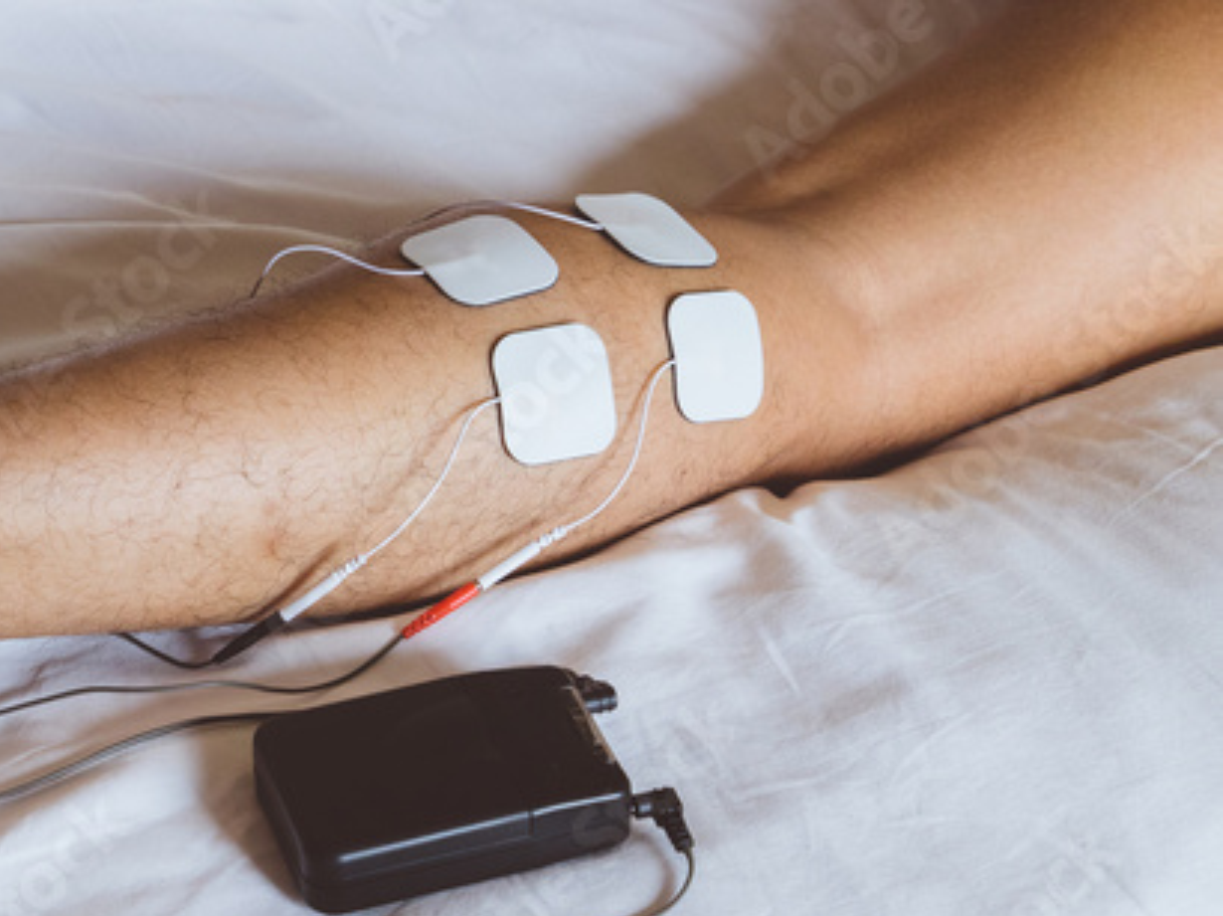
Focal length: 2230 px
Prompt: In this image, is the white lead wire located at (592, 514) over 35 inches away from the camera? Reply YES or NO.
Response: NO

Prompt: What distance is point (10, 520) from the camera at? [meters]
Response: 0.625 meters

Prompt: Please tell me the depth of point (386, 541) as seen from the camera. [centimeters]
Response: 66.5 centimeters

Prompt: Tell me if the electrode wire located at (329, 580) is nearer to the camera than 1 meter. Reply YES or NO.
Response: YES

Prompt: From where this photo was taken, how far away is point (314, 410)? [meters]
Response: 0.652 meters

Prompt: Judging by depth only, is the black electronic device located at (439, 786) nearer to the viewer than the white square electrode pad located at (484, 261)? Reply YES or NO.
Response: YES

